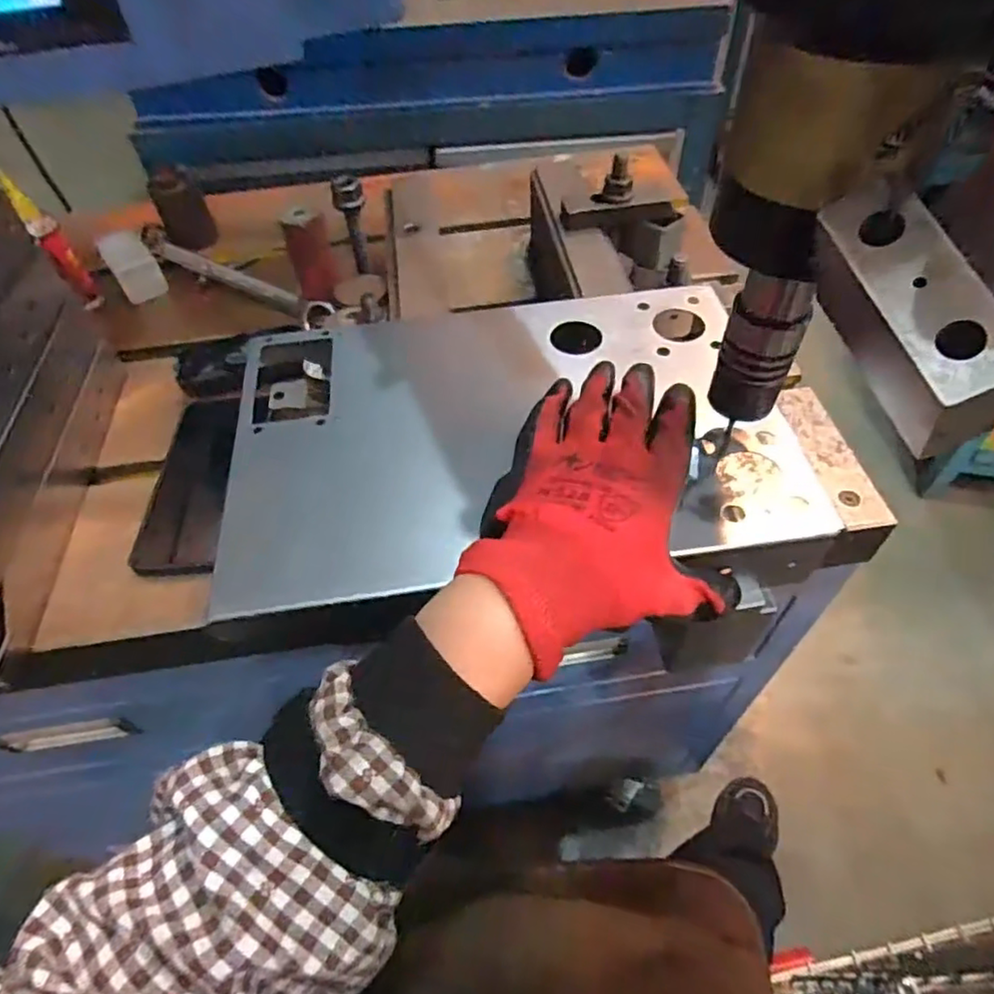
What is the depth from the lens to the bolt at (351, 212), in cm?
54.1
